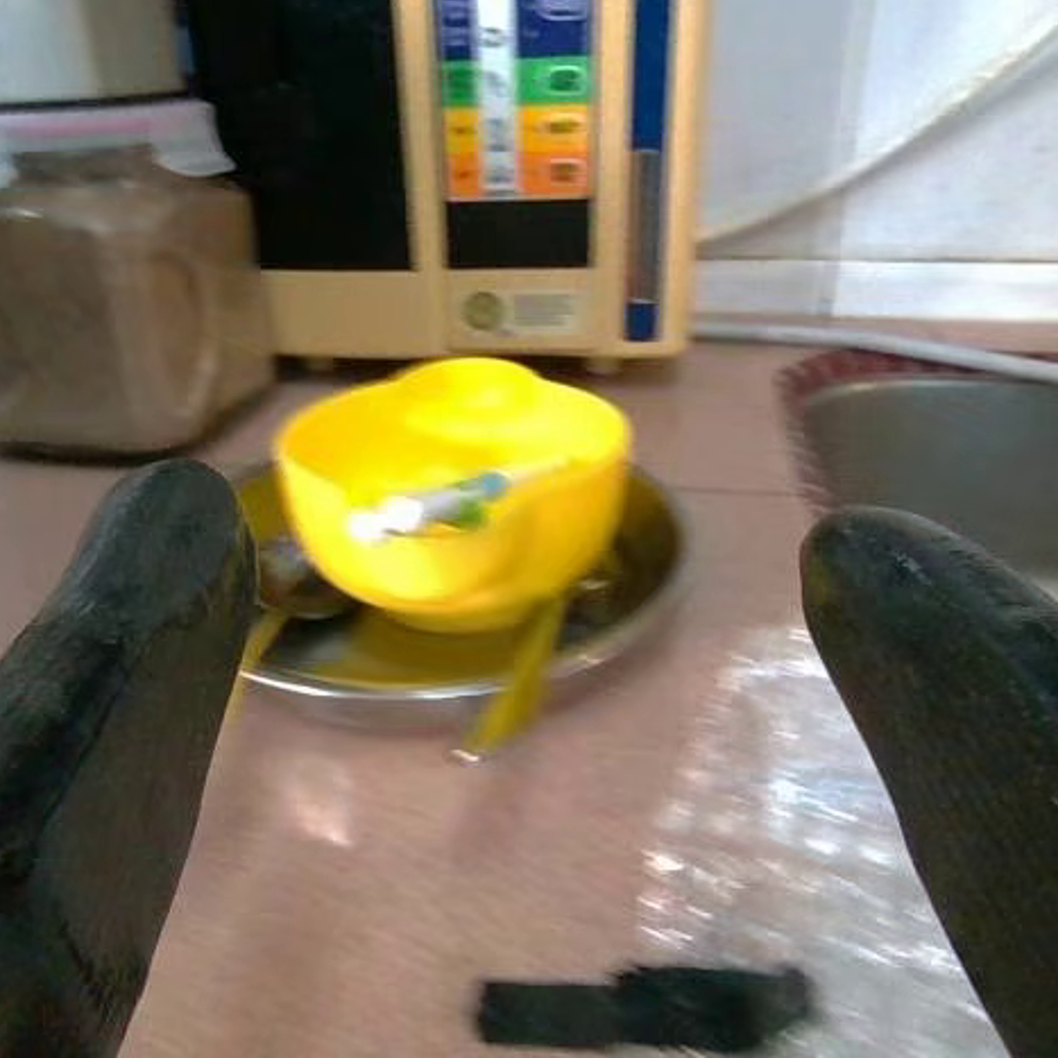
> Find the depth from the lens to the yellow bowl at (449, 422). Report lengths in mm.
340
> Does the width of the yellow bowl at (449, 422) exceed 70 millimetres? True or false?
True.
